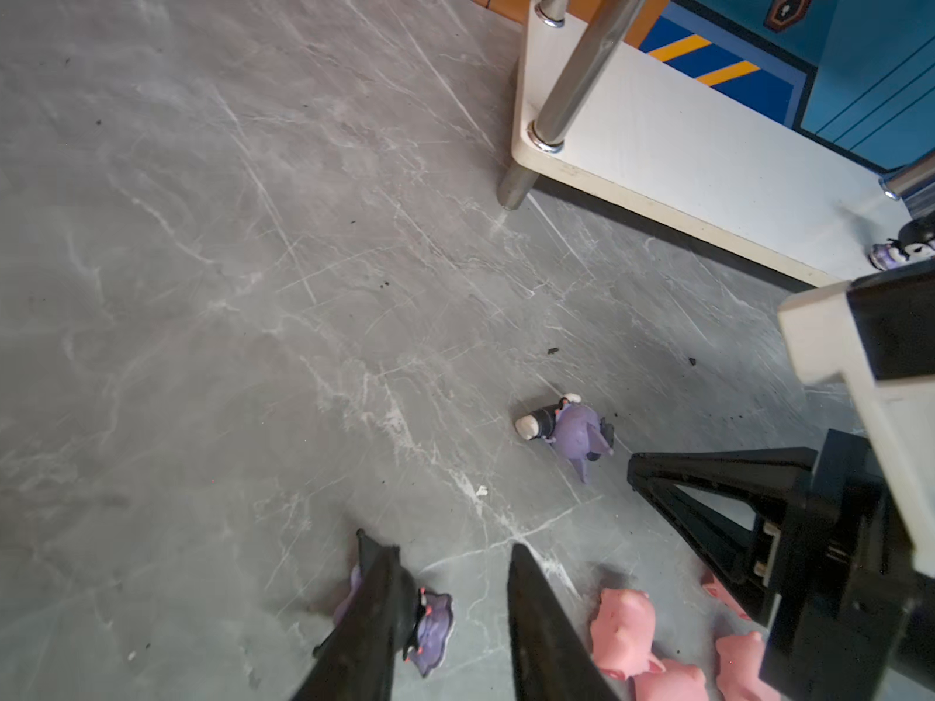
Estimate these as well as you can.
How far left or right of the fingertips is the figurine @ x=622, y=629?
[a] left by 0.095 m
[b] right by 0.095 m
[b]
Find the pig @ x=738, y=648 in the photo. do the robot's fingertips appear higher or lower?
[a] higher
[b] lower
[a]
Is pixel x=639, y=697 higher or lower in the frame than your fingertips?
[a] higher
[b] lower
[b]
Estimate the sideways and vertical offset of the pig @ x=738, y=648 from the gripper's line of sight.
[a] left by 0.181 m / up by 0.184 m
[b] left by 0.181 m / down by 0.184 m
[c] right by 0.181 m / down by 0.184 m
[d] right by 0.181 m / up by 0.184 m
[c]
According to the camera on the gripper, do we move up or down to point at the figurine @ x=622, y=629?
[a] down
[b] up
[a]
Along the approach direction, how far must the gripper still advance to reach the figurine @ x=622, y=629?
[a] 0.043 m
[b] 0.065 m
[b]
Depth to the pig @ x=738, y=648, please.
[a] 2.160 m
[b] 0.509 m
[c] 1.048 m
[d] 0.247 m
[d]
